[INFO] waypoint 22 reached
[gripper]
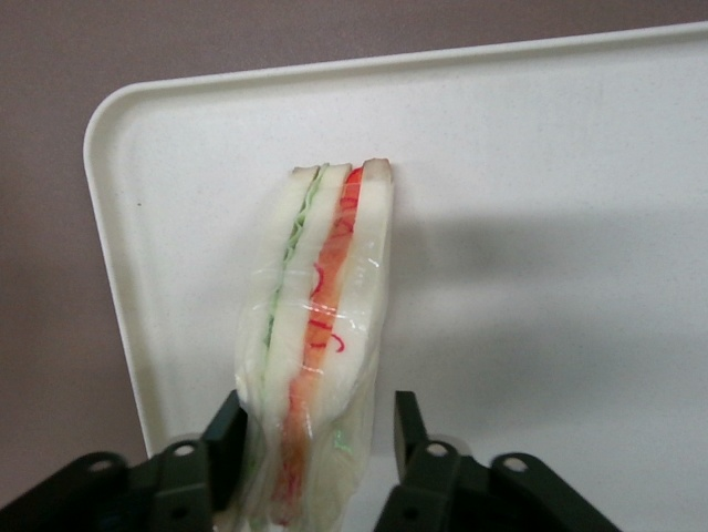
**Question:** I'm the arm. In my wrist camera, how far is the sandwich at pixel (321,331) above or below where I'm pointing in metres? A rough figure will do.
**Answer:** Up: 0.04 metres.

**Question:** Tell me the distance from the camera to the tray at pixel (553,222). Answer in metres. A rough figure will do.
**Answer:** 0.20 metres.

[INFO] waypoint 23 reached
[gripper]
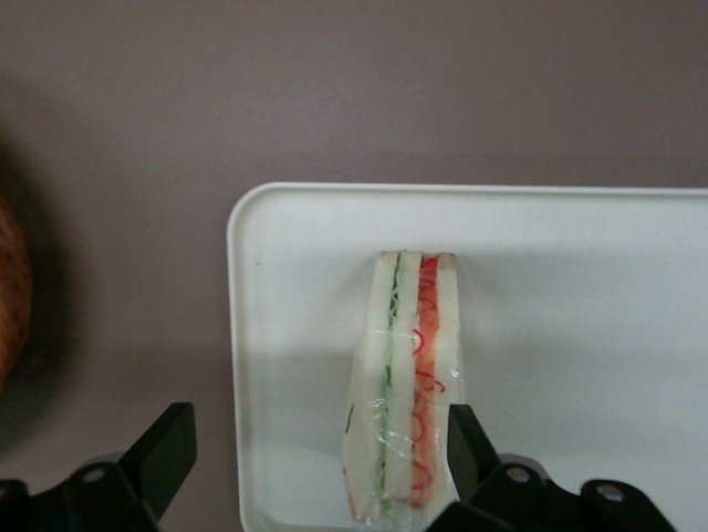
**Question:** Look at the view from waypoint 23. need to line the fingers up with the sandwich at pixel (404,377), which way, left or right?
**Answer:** Right.

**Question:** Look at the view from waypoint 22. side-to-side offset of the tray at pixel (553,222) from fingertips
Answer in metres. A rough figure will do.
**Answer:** Right: 0.10 metres.

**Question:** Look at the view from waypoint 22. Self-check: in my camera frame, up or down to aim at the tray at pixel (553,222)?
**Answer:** Up.

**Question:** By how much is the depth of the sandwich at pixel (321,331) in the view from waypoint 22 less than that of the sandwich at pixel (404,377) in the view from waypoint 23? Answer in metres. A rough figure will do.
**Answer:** 0.08 metres.

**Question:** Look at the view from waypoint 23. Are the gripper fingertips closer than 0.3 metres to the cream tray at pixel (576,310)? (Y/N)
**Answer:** Y.

